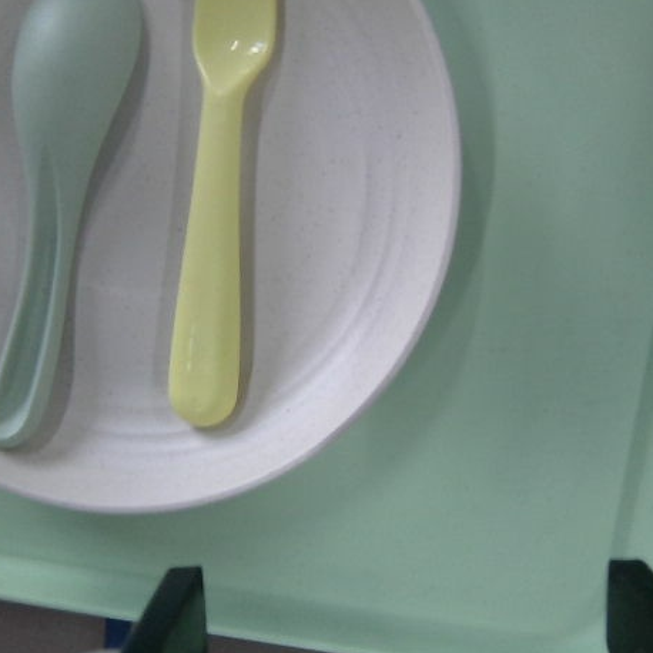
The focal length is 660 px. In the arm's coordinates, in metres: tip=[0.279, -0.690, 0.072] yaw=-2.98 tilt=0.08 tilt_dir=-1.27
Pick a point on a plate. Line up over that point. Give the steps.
Plate: at (351, 139)
Going straight down, the gripper lands at: (391, 503)
Offset right in the image ≈ -0.011 m
Offset up in the image ≈ 0.121 m
Image right, in the arm's axes = (cos(yaw), sin(yaw)) = (cos(-2.98), sin(-2.98)) = (-0.987, -0.161)
Image up, in the arm's axes = (-sin(yaw), cos(yaw)) = (0.161, -0.987)
Move = offset right × image right + offset up × image up = -0.011 × (-0.987, -0.161) + 0.121 × (0.161, -0.987) = (0.030, -0.118) m
Goal = tip + move = (0.279, -0.690) + (0.030, -0.118) = (0.309, -0.808) m
Length of the move = √(0.030² + (-0.118)²) = 0.122 m
Lined up before the move (within 0.02 m)? 0.122 ≥ 0.02, so no
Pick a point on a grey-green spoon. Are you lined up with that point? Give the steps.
Grey-green spoon: at (79, 44)
Going straight down, the gripper lands at: (391, 503)
Offset right in the image ≈ -0.091 m
Offset up in the image ≈ 0.148 m
Image right, in the arm's axes = (cos(yaw), sin(yaw)) = (cos(-2.98), sin(-2.98)) = (-0.987, -0.161)
Image up, in the arm's axes = (-sin(yaw), cos(yaw)) = (0.161, -0.987)
Move = offset right × image right + offset up × image up = -0.091 × (-0.987, -0.161) + 0.148 × (0.161, -0.987) = (0.114, -0.131) m
Goal = tip + move = (0.279, -0.690) + (0.114, -0.131) = (0.393, -0.821) m
Length of the move = √(0.114² + (-0.131)²) = 0.174 m
Lined up (within 0.02 m)? 0.174 ≥ 0.02, so no
